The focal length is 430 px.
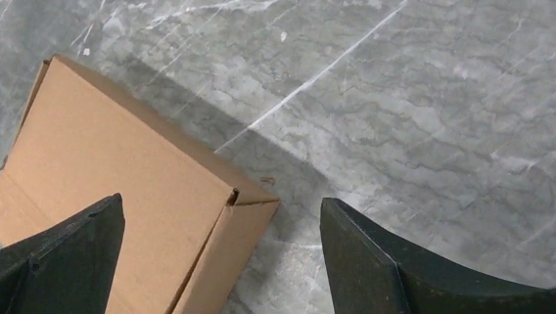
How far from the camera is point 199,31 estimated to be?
11.10 inches

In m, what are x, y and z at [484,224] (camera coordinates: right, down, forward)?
(0.093, 0.031, 0.203)

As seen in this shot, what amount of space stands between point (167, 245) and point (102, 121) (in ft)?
0.29

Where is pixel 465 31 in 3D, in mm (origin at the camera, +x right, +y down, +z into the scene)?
(89, -60, 211)

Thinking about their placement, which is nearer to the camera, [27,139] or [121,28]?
[27,139]

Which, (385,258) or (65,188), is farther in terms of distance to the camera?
(65,188)

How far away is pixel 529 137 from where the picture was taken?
0.20 m

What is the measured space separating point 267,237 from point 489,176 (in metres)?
0.12

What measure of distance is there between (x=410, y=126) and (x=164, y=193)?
0.13m

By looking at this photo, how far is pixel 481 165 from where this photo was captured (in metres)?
0.20

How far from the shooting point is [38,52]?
362mm

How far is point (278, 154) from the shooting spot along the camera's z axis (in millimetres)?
251

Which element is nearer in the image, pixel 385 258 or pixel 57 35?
pixel 385 258

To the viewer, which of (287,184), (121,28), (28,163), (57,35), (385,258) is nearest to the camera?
(385,258)

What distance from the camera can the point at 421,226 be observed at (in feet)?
0.70

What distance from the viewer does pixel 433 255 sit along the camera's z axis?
0.09 meters

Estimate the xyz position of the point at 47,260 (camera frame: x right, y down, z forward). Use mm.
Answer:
(-49, 22, 85)

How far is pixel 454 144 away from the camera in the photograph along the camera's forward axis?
0.691 ft

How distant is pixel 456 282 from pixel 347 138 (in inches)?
6.40

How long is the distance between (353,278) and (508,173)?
12.7 centimetres

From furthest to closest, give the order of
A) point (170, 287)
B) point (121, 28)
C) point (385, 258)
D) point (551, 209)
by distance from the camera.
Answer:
point (121, 28) > point (170, 287) > point (551, 209) > point (385, 258)

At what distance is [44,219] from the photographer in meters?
0.26

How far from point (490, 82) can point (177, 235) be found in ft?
0.55
